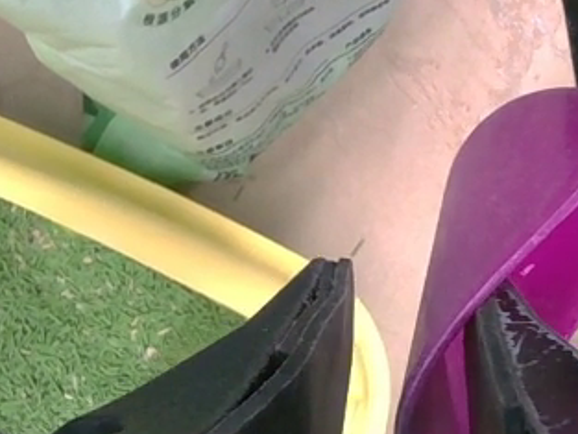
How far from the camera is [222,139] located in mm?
379

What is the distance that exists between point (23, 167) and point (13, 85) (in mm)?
166

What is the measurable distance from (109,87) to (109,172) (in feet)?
0.16

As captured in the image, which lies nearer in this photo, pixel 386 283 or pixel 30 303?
pixel 30 303

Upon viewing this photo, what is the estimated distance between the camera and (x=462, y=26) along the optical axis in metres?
0.52

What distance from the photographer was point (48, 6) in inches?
10.45

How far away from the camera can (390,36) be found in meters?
0.51

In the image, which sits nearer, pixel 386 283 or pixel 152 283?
pixel 152 283

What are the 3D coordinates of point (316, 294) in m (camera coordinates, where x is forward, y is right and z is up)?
(0.121, 0.005, -0.011)

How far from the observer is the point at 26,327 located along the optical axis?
0.43 meters

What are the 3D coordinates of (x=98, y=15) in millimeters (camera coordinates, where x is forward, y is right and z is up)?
(278, -63, 68)

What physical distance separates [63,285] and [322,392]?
35.4 cm

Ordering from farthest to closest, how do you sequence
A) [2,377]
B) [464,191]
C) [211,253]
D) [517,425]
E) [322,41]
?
[2,377], [322,41], [211,253], [464,191], [517,425]

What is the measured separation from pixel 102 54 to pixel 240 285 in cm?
11.5

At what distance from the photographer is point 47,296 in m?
0.44

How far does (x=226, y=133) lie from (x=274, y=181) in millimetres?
110

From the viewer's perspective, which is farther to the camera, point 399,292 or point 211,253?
point 399,292

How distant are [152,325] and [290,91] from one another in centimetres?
15.0

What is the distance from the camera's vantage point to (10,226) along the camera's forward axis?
1.460 ft

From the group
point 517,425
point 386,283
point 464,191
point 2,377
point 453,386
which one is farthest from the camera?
point 386,283

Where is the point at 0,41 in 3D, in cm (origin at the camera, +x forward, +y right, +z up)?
(46.8, -15.6, 9.8)

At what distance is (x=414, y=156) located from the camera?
1.643ft

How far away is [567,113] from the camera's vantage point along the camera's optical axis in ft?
0.55
